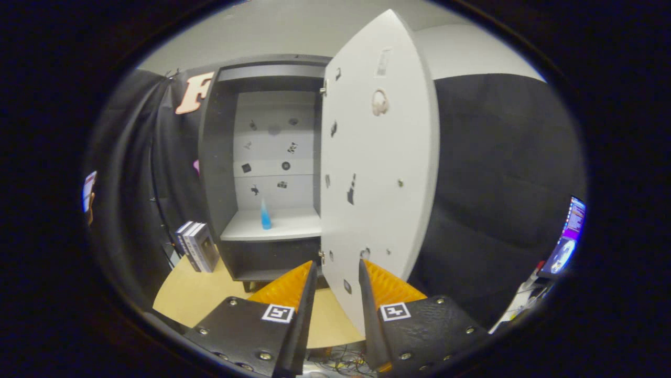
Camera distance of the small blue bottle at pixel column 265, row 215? 512 mm
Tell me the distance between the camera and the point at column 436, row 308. 57 mm
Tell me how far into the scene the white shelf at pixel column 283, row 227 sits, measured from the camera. 531 mm
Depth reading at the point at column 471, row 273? 659 mm
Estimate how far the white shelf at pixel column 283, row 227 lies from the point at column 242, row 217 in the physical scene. 200 mm
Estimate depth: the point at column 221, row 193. 477 mm
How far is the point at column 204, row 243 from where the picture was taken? 570 mm
